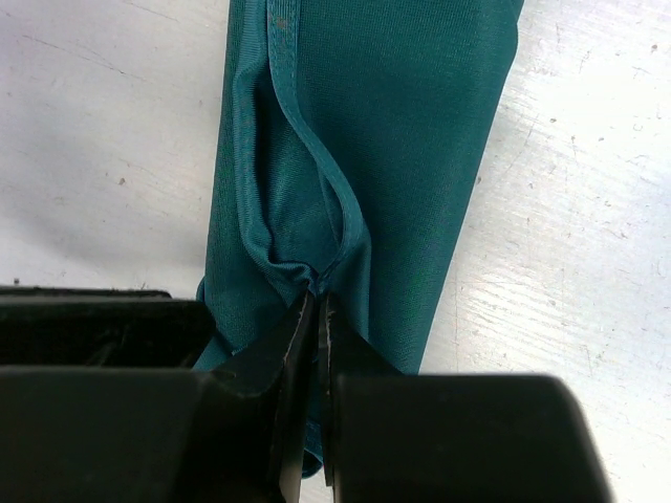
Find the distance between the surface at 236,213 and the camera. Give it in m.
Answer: 0.14 metres
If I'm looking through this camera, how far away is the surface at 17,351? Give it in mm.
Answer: 79 millimetres
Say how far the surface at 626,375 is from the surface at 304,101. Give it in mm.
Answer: 145 millimetres
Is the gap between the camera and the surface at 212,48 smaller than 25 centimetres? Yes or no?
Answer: yes
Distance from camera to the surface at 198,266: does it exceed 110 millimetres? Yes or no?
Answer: yes
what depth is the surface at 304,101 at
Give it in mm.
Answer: 130 millimetres
